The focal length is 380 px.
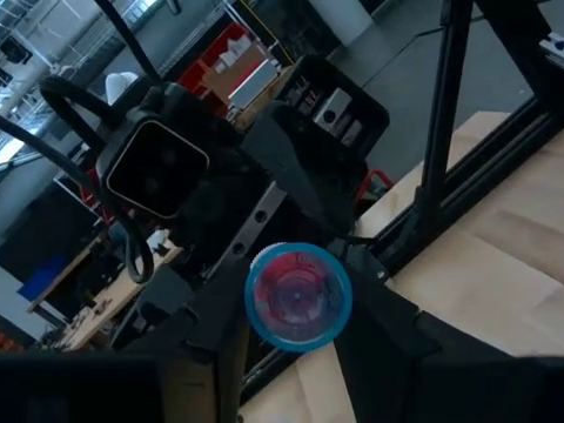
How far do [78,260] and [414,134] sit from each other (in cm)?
301.4

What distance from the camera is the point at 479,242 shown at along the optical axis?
1.437ft

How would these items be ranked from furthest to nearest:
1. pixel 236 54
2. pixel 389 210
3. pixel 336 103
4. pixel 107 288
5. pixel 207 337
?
pixel 107 288 > pixel 236 54 > pixel 389 210 > pixel 336 103 > pixel 207 337

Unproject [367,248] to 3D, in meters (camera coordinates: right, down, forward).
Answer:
(0.117, 0.051, 0.535)

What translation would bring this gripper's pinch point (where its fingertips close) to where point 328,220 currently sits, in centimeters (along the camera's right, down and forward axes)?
(1.2, -1.7, 2.8)

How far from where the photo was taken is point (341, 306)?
0.09 m

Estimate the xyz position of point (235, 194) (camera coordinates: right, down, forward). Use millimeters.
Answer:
(-25, -9, 204)

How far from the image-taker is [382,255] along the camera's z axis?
51.4 cm

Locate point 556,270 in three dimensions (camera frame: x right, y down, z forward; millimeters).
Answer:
(246, 53, 352)

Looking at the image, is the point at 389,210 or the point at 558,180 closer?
the point at 558,180

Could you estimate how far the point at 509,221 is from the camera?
43.1cm

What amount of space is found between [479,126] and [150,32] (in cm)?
434.2

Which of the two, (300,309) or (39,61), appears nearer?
(300,309)

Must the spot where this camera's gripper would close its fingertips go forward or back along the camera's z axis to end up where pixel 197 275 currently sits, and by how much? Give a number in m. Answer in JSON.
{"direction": "forward", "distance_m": 0.091}

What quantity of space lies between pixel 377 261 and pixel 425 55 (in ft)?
12.00

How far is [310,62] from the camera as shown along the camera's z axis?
0.635ft

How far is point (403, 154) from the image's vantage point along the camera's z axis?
2.51 m

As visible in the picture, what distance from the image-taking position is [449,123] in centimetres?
45.1

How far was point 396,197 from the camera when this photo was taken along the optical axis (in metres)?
0.62

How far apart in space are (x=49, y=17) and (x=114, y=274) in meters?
3.20

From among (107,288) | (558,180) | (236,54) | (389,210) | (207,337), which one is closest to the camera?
(207,337)

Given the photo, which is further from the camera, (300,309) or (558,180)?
(558,180)

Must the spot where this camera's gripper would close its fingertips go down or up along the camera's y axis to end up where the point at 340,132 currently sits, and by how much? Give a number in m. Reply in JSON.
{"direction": "up", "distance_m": 0.061}

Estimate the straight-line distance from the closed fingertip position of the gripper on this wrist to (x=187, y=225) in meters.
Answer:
0.11

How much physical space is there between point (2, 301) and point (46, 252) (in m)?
0.80

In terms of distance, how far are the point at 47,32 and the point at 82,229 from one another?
2238 mm

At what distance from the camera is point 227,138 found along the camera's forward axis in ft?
0.68
